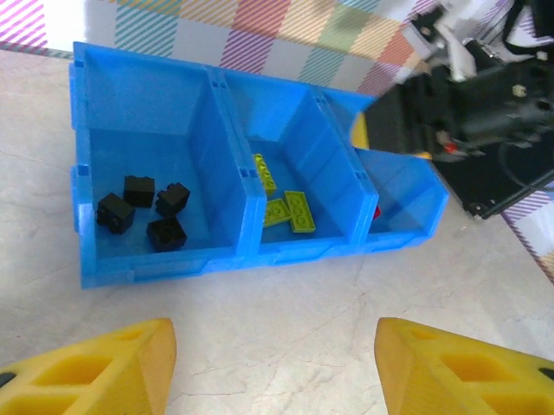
Out of the black legos at (138, 191) and point (393, 252), which is closer in?
Answer: the black legos at (138, 191)
How far off is point (77, 73) from whoever took this picture, in inches?
Answer: ~12.8 inches
The black legos at (138, 191) from point (375, 23), distance, in inches?
Answer: ~22.5 inches
Find which of point (375, 23) and point (232, 127) lies farther from the camera.
Answer: point (375, 23)
